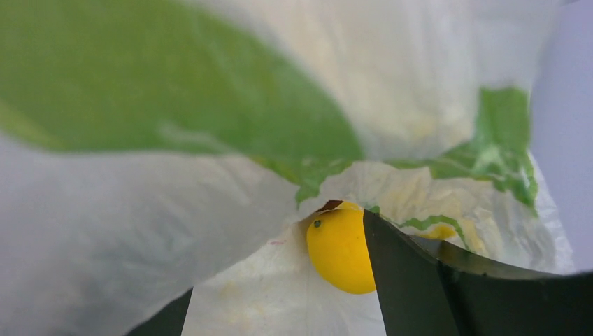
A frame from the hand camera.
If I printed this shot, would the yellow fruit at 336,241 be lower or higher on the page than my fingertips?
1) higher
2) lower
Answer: 2
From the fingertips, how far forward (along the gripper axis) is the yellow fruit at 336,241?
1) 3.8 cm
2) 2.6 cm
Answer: 1
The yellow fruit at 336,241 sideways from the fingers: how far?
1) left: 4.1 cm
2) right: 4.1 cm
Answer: 2
